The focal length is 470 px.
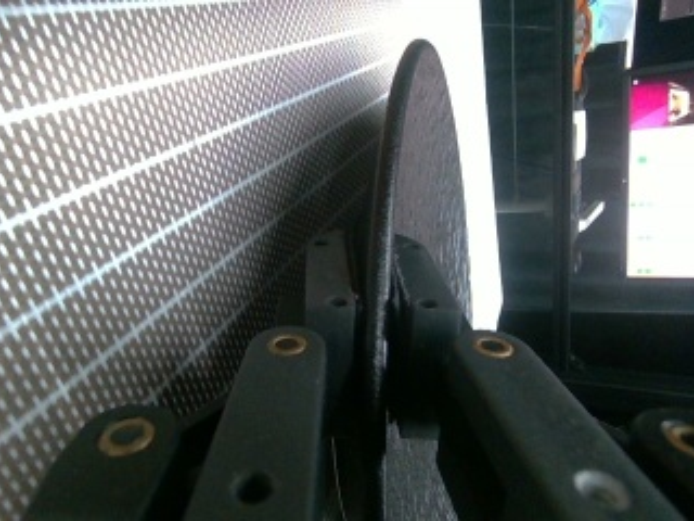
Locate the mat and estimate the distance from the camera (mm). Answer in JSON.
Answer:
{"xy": [83, 196], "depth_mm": 72}

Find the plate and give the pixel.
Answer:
(419, 185)

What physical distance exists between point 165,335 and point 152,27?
57 millimetres

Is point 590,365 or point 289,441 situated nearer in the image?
point 289,441

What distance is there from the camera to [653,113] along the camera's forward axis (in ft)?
4.536

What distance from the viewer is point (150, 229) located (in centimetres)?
8.4

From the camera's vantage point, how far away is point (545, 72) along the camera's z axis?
1613 millimetres

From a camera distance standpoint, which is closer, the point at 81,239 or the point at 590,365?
the point at 81,239

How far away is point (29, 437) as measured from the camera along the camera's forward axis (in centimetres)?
6.5

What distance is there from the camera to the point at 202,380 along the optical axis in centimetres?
9.8

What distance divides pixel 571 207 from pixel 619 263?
546 millimetres

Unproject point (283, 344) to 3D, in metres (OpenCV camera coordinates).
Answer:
(-0.010, 0.013, 0.074)

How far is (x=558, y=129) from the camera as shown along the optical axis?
111.3cm

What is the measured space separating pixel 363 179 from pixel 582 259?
167.0 cm

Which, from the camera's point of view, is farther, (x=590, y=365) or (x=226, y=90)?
(x=590, y=365)

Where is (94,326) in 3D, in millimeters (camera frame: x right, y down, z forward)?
(-41, 11, 74)

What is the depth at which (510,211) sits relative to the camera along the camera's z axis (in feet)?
5.403

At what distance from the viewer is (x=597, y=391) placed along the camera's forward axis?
1279 mm

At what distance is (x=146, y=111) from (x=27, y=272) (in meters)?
0.035
